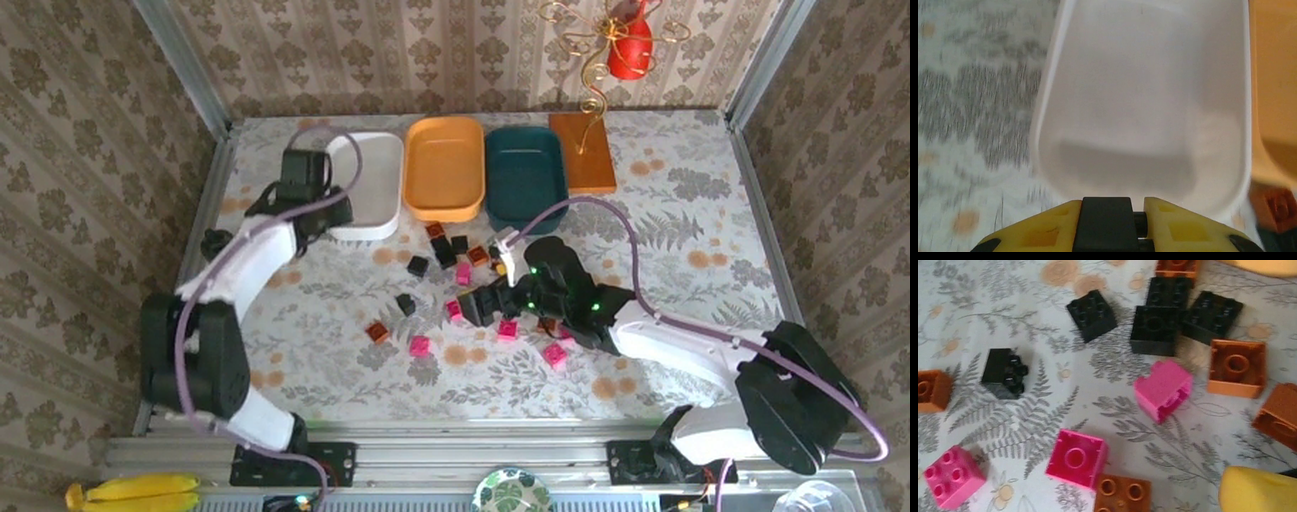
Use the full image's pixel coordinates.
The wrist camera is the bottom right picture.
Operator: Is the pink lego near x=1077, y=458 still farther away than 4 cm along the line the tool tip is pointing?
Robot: yes
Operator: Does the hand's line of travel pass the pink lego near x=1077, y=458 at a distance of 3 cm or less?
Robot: no
